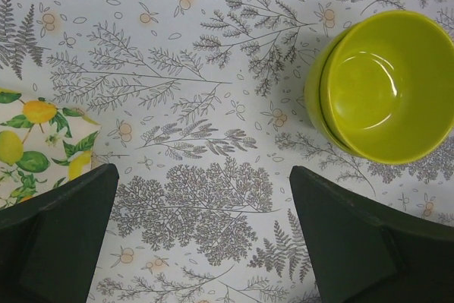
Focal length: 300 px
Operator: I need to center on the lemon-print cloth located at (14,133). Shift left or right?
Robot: left
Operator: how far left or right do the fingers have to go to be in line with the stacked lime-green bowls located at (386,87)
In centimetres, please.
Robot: 16.2 to the right
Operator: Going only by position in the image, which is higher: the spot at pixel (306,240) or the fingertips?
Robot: the fingertips
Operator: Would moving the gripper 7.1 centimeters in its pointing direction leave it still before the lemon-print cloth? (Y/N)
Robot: N
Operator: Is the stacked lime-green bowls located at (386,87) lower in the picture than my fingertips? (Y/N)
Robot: N
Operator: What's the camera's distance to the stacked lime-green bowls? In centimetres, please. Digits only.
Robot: 26.3
